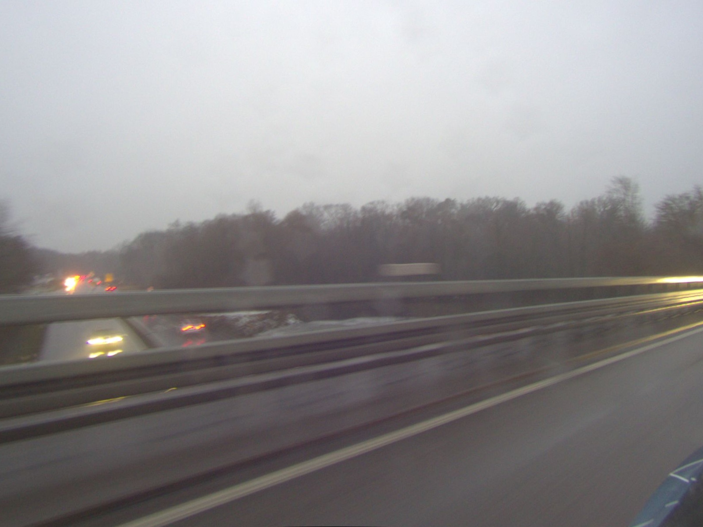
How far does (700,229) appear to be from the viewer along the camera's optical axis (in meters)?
31.8

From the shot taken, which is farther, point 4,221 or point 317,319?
point 4,221

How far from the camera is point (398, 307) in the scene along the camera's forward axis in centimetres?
561

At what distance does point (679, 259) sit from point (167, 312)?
93.0 ft

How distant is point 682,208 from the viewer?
32602 mm

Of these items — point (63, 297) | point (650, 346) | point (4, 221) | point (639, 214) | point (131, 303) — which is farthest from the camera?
point (4, 221)

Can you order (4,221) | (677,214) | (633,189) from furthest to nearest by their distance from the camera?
(4,221)
(677,214)
(633,189)

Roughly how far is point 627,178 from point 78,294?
1336 inches

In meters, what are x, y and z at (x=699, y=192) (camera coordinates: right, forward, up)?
(25.79, 33.50, 5.10)

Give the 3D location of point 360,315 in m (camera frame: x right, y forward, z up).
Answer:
(0.12, 6.44, -0.74)

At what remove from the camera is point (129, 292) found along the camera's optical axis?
10.8 feet

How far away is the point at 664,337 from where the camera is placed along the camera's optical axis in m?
9.46

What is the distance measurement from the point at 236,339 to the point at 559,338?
38.9 metres

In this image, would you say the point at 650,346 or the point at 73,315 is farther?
the point at 650,346

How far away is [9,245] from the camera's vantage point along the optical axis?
4011 cm

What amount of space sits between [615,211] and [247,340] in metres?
32.6

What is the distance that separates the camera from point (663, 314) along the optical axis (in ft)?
41.4

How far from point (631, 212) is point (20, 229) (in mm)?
52570

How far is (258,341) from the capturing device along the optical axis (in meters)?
42.7

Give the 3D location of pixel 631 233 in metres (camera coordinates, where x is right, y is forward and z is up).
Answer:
(17.16, 27.61, 1.77)

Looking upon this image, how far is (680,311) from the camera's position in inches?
565

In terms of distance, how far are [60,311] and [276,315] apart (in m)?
2.68
